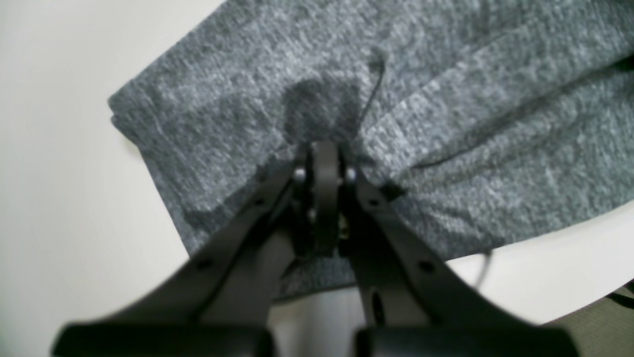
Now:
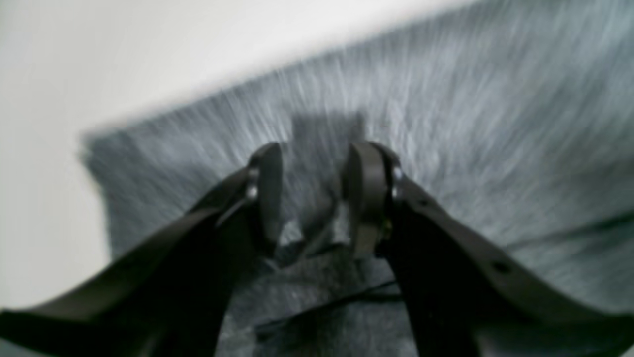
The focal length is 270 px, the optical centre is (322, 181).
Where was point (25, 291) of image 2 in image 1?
[99, 271]
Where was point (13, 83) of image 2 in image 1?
[18, 83]
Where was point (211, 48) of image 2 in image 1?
out of view
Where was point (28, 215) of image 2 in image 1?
[79, 202]
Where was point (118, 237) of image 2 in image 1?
[170, 193]
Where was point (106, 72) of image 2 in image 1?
[105, 40]
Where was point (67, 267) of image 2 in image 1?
[131, 238]
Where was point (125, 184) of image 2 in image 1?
[162, 139]
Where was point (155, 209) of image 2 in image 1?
[198, 154]
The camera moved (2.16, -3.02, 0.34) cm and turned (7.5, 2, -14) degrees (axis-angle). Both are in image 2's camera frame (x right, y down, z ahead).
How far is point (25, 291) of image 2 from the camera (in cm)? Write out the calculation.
Same point in image 1: (99, 271)
Lens distortion: too large to triangulate
Estimated depth ≈ 20.0 cm
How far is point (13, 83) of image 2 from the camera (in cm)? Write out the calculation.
Same point in image 1: (18, 83)
Lens distortion: too large to triangulate
Estimated depth ≈ 21.6 cm
